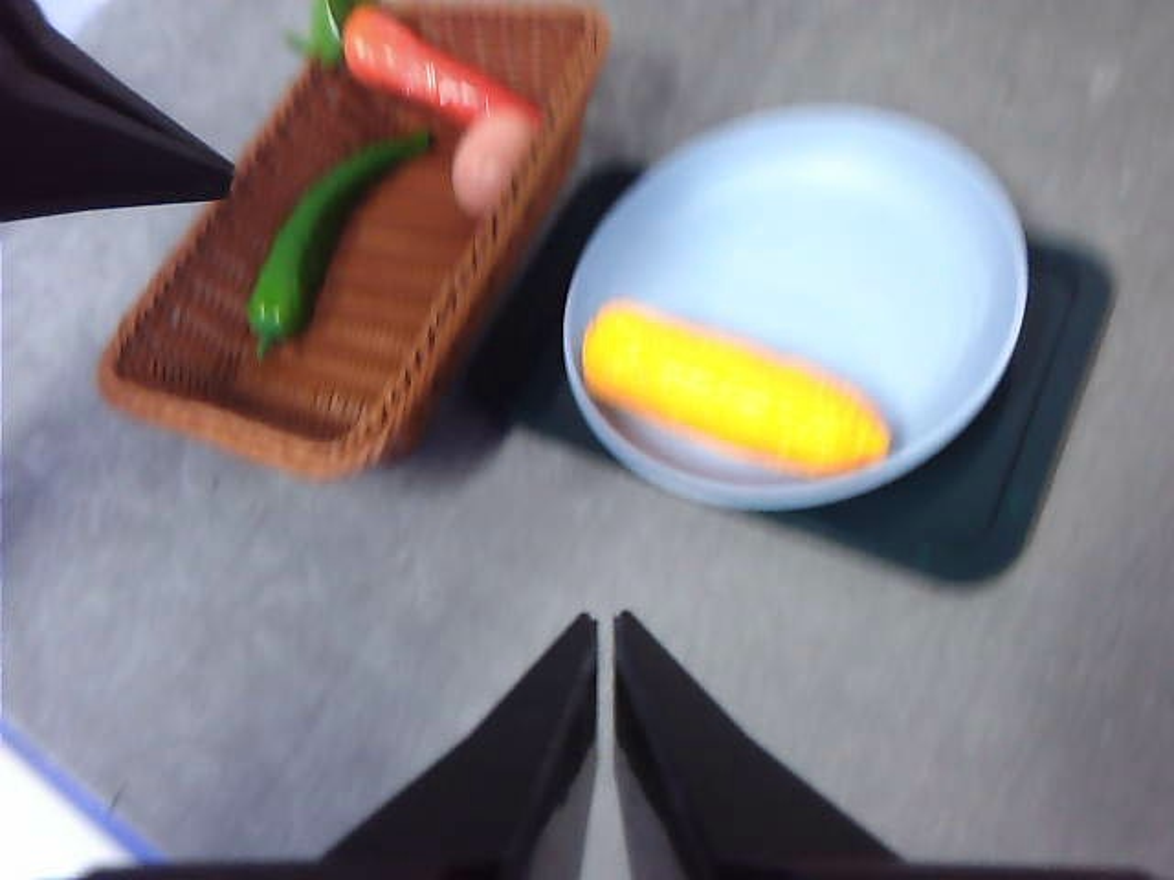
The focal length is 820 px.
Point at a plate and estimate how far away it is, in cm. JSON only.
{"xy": [841, 237], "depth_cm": 39.7}
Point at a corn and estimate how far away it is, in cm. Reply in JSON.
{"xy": [760, 404], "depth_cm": 33.1}
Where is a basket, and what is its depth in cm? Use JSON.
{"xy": [336, 402], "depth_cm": 43.6}
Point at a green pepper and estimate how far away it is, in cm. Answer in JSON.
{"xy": [290, 275], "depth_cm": 45.3}
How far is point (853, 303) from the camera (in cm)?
38.0
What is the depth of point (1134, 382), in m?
0.334
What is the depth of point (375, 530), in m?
0.406
